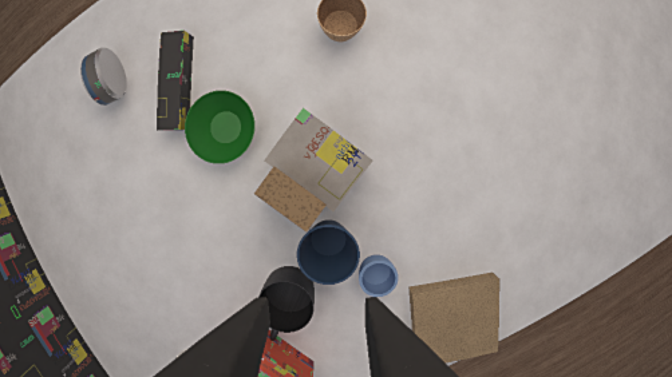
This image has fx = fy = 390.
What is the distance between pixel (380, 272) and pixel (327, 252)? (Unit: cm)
8.9 cm

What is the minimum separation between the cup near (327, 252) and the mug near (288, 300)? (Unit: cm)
2.3 cm

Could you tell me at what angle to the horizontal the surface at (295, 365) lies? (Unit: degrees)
90°

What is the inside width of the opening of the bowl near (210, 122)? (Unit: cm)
10.0 cm

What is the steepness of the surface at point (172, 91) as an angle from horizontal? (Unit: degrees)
0°

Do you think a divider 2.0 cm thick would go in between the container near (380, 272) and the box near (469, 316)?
yep

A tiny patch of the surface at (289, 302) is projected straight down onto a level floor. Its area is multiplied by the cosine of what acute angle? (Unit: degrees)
0°

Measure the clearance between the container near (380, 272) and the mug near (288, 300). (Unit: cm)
6.9 cm

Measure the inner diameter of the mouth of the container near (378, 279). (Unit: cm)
4.9 cm

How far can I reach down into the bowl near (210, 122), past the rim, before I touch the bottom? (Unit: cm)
3.5 cm

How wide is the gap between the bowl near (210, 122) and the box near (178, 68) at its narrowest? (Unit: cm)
0.6 cm

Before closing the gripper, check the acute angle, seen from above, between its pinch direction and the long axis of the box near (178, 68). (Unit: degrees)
88°

